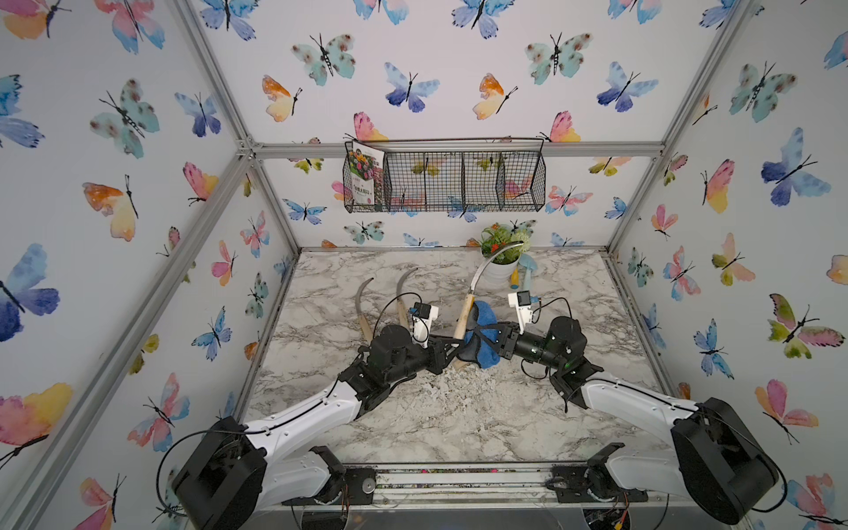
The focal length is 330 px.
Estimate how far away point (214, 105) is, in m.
0.835
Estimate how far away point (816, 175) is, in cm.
58.5
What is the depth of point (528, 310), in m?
0.718
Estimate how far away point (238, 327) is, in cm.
91.8
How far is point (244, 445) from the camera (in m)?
0.443
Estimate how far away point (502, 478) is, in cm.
77.9
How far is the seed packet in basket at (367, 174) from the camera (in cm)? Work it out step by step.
Edge pixels: (367, 145), (367, 204)
Physical size: about 15.5 cm
Apparent size = 204 - 145 = 59 px
Distance from the camera = focal length * physical size / apparent size = 330 * 15.5 / 59 = 86.7 cm
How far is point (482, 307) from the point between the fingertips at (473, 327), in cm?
5.0
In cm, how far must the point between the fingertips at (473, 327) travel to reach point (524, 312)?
11.9
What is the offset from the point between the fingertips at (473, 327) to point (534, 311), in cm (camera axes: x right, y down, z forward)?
12.7, -4.0, -4.0
